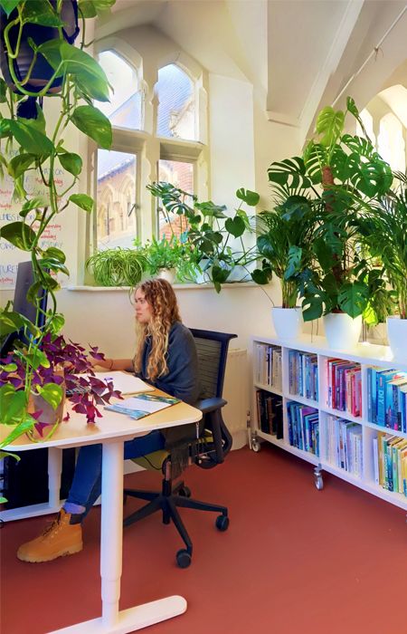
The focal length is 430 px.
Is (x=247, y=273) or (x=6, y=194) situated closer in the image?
(x=6, y=194)

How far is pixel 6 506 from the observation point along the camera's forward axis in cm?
227

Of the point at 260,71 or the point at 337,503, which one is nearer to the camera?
the point at 337,503

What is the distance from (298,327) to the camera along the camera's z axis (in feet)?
9.52

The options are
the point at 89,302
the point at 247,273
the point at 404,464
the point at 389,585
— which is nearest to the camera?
the point at 389,585

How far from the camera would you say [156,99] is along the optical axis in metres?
3.21

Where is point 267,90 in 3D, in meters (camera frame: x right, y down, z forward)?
(0.46, -1.63, 3.05)

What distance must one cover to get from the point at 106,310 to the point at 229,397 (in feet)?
3.55

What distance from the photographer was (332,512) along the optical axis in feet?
7.46

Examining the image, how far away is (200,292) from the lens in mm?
3068

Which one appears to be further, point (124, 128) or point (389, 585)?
point (124, 128)

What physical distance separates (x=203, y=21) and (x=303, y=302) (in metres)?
2.08

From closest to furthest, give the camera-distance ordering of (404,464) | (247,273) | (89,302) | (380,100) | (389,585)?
(389,585) < (404,464) < (89,302) < (247,273) < (380,100)

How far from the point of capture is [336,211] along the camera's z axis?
8.18 feet

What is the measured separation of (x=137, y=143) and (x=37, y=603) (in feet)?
9.29

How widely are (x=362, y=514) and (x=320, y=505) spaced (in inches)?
8.5

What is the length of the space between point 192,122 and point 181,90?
0.84 ft

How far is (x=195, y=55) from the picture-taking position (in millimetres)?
3283

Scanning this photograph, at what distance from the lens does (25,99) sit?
40.5 inches

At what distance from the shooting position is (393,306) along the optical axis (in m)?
2.66

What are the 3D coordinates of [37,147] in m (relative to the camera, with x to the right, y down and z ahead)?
(-0.31, -0.31, 0.79)

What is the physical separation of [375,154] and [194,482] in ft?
7.44

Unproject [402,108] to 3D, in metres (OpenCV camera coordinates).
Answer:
(2.10, -2.20, 4.49)
